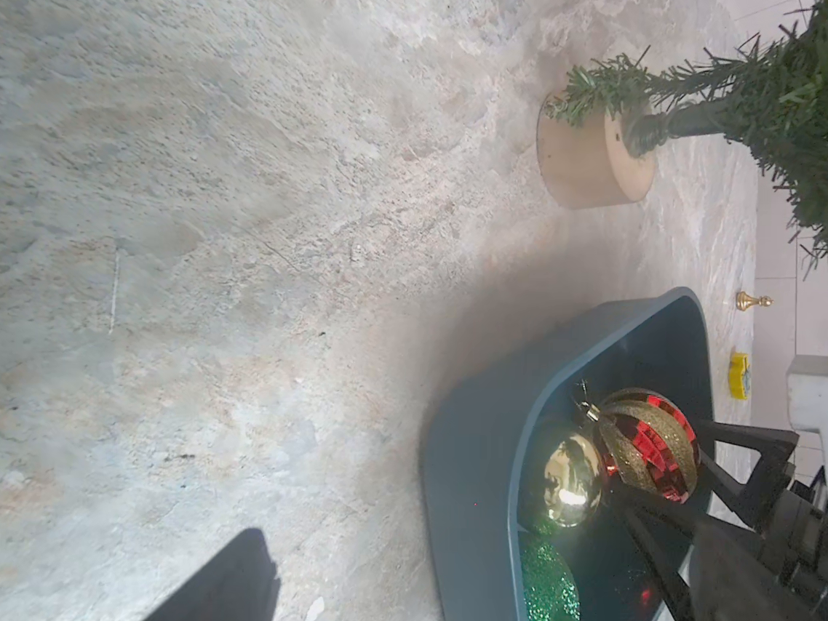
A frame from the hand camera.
**Question:** How far are you from the dark teal plastic tub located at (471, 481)? Measure from the fingertips. No need to be exact.
**Answer:** 11 centimetres

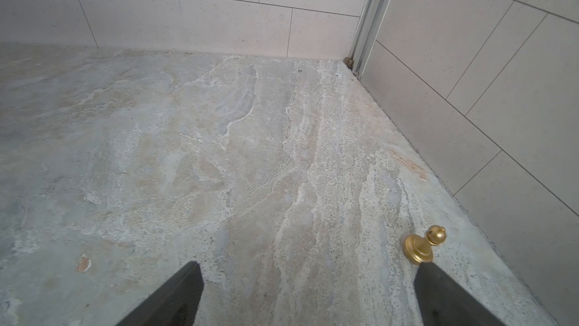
**Question:** How far are you from the gold ball? Measure from the fingertips. No need to be exact.
**Answer:** 13 centimetres

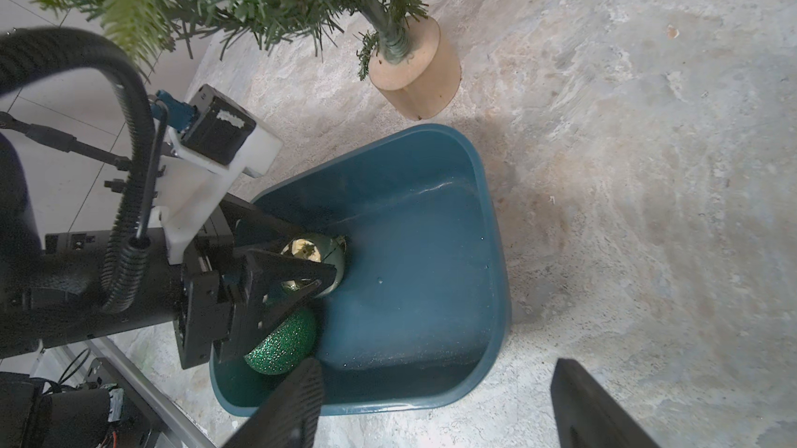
**Question:** How far are you from the dark teal plastic tub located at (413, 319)? Measure from the fingertips. No need to be exact.
**Answer:** 17 centimetres

